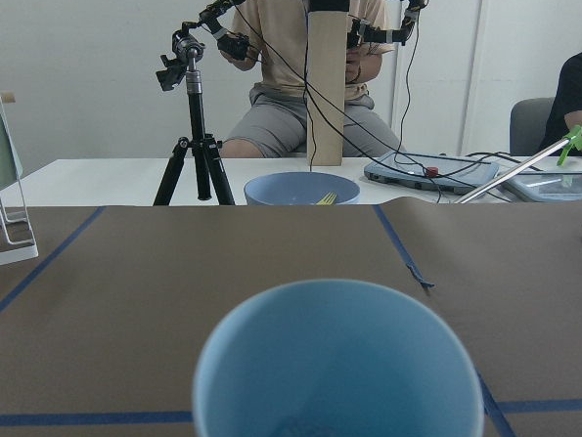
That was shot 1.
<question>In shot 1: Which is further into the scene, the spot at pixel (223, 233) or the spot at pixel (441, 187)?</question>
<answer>The spot at pixel (441, 187).</answer>
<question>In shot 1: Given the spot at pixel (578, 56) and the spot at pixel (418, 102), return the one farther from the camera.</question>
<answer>The spot at pixel (418, 102).</answer>
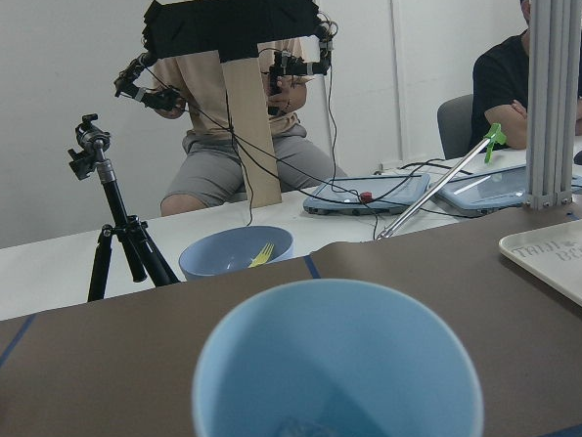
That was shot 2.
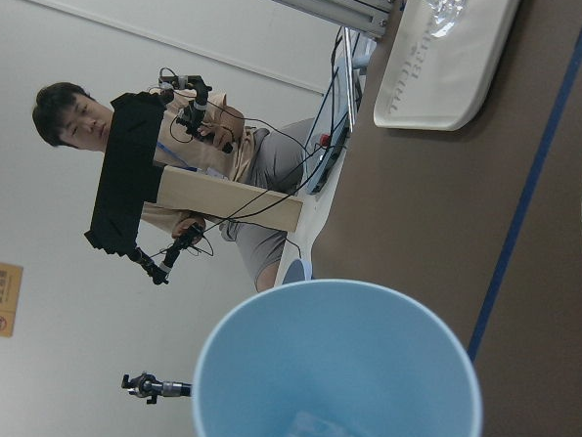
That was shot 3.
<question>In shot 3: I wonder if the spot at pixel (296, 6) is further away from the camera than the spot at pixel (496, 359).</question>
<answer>Yes.</answer>
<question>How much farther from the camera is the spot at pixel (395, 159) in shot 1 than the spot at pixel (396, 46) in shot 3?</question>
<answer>25in.</answer>
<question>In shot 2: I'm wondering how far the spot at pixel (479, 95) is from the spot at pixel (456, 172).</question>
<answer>23in.</answer>
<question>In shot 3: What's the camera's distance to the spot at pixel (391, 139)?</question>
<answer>21in.</answer>
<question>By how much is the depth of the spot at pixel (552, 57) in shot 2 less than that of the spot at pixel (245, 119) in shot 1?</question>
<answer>34in.</answer>
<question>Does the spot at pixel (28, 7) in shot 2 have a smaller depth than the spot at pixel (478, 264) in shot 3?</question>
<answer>No.</answer>
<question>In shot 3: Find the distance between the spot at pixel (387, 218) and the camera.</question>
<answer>19in.</answer>
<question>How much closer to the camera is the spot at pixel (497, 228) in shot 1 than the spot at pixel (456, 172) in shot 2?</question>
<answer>21in.</answer>
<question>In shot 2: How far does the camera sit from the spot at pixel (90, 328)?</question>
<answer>23in.</answer>
